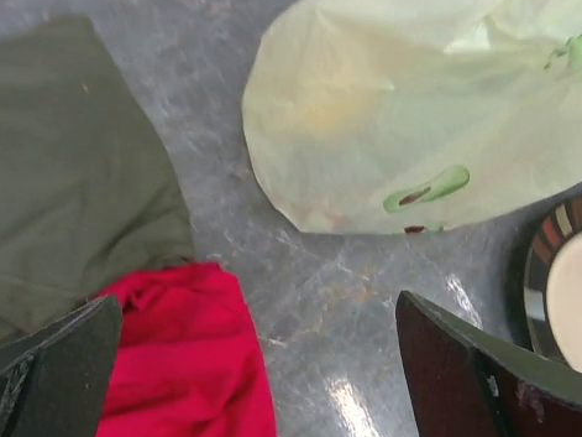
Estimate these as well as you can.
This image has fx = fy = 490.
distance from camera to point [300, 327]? 37.7 cm.
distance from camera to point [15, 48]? 37.4 cm.
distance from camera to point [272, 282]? 38.5 cm.
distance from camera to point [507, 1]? 19.4 cm.
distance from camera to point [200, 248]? 38.4 cm.
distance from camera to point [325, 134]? 31.4 cm.
